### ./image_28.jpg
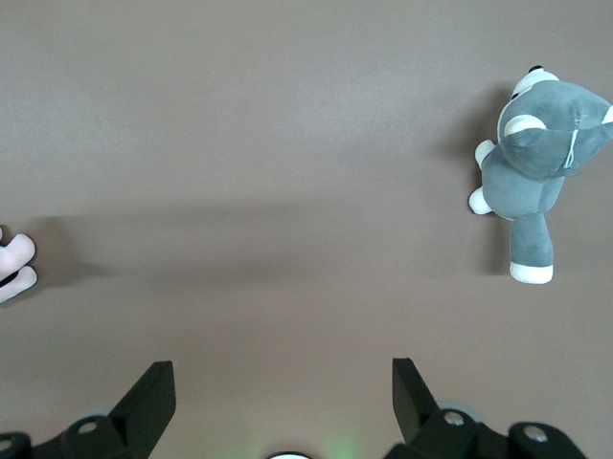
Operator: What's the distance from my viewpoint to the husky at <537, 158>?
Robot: ~0.430 meters
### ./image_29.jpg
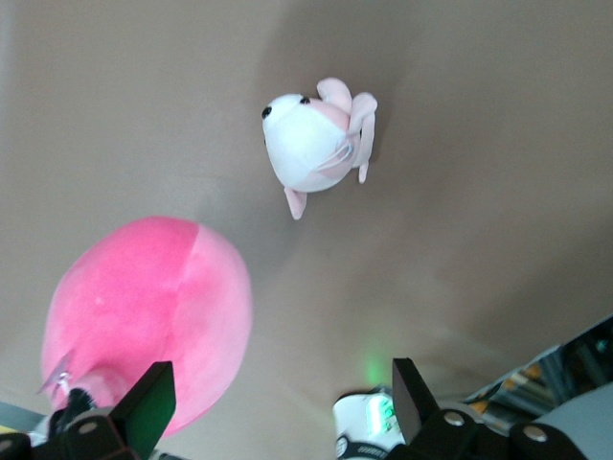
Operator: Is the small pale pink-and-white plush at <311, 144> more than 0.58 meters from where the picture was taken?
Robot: no
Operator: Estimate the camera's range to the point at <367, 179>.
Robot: ~0.576 meters
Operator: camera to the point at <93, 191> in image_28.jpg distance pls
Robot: ~0.590 meters
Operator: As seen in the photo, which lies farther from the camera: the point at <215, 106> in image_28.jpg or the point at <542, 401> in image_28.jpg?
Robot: the point at <542, 401> in image_28.jpg
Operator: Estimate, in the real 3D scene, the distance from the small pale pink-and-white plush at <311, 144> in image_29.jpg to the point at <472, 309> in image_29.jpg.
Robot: ~0.517 meters
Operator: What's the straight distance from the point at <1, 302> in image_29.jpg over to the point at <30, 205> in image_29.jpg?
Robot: ~0.338 meters
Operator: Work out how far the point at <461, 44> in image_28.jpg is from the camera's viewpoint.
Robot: ~0.533 meters
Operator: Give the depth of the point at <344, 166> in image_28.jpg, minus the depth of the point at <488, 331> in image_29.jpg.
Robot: -0.172 meters
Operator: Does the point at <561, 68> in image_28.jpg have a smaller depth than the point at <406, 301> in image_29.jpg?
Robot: yes
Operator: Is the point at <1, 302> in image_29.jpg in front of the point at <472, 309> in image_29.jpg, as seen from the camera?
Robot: no
